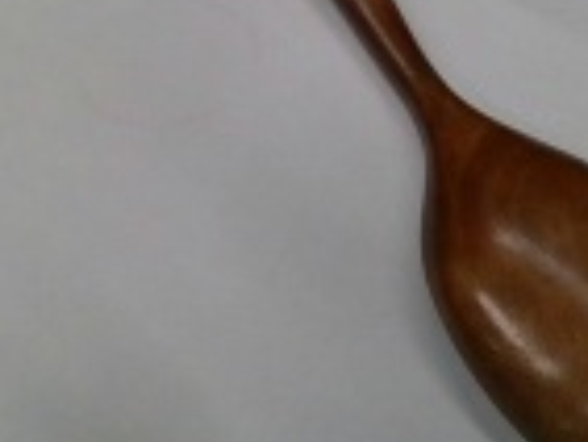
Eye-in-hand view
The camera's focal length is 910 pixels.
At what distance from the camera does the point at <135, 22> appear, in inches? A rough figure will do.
Looks like 8 in.
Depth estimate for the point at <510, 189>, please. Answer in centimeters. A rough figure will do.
15 cm, roughly.
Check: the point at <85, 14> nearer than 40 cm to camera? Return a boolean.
True
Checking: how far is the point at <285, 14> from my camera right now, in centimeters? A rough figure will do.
About 20 cm from the camera.
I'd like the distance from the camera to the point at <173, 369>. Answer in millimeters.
149 mm from the camera.
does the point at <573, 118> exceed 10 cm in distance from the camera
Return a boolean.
True
